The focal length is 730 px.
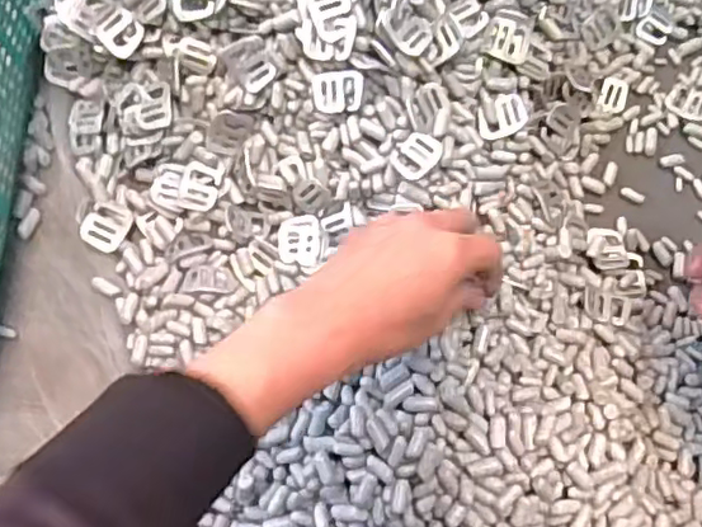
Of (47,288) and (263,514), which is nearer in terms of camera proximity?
(263,514)

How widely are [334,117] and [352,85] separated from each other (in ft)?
0.089

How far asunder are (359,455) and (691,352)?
24.9 cm

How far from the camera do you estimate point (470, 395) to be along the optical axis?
42.2 centimetres

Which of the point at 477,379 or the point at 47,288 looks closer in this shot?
the point at 477,379

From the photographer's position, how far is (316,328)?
1.102 feet

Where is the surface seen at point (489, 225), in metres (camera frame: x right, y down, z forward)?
(0.093, -0.026, 0.479)

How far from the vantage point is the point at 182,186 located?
0.509 meters

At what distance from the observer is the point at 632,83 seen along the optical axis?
534mm

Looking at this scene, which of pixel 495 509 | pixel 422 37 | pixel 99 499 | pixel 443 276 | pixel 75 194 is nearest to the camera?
pixel 99 499

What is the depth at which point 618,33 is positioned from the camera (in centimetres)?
53.6

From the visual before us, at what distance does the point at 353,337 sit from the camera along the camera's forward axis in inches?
13.47

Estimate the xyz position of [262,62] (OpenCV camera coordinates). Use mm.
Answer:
(-57, -131, 478)

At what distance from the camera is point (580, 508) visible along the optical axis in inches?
16.58

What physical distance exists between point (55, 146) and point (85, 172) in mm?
32

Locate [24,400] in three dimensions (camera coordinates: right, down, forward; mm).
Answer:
(-205, 86, 479)

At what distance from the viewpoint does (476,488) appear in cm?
40.6

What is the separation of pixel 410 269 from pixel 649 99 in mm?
294

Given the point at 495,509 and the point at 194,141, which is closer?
the point at 495,509

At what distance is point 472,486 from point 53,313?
294mm

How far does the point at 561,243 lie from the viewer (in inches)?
19.07

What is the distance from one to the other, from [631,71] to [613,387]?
9.67 inches

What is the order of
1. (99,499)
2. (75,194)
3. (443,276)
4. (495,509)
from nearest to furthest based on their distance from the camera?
(99,499), (443,276), (495,509), (75,194)
